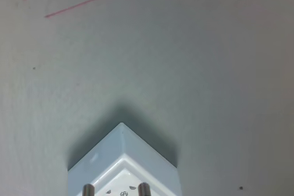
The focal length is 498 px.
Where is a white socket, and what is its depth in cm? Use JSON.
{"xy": [125, 163], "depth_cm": 33.1}
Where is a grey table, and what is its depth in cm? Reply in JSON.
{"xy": [168, 51], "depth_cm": 33.7}
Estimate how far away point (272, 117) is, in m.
0.36
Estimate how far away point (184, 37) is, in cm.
33.2
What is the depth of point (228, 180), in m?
0.39
